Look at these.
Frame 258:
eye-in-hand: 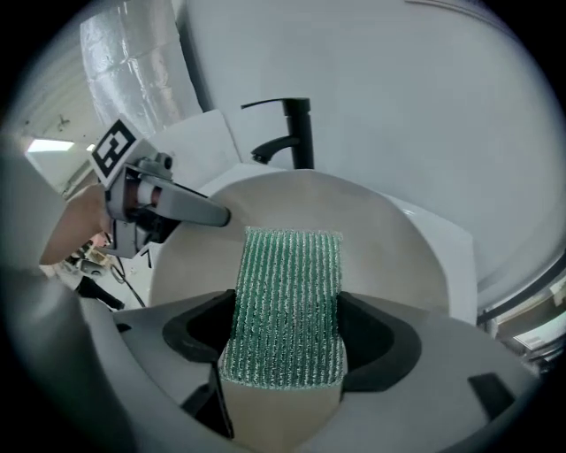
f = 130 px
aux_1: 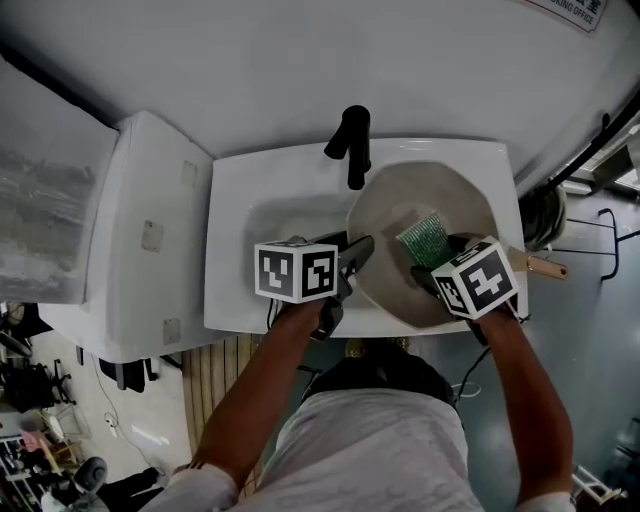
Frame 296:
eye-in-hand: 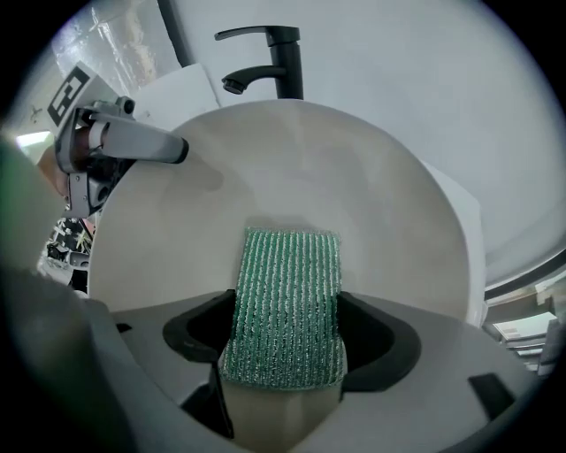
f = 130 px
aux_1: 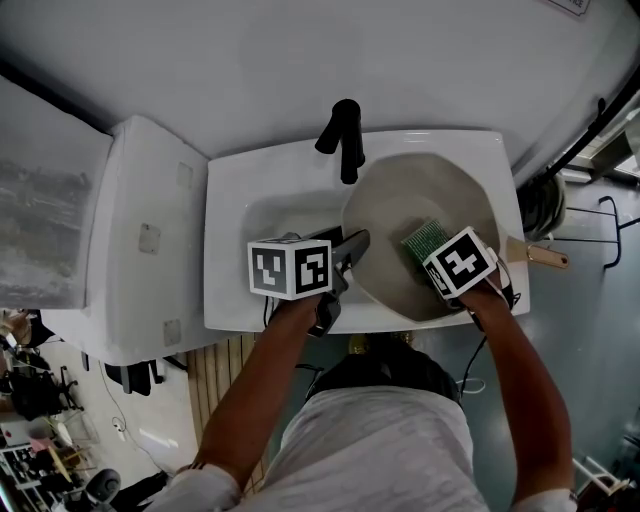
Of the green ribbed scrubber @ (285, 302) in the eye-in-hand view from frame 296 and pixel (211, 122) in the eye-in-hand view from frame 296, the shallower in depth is the green ribbed scrubber @ (285, 302) in the eye-in-hand view from frame 296.
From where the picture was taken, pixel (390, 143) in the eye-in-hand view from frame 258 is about 18 cm away.
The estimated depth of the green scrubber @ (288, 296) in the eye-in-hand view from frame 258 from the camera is 8 cm.
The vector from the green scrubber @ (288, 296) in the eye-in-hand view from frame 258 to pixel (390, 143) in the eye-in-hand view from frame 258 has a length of 29 cm.
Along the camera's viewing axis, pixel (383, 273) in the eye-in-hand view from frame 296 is 12 cm out.
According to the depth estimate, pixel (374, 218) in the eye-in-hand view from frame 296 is 13 cm from the camera.
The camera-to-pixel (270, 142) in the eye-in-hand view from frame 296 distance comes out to 14 cm.
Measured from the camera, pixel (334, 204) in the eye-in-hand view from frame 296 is 14 cm away.
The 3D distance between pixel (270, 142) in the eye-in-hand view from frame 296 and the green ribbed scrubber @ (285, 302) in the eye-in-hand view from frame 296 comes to 16 cm.
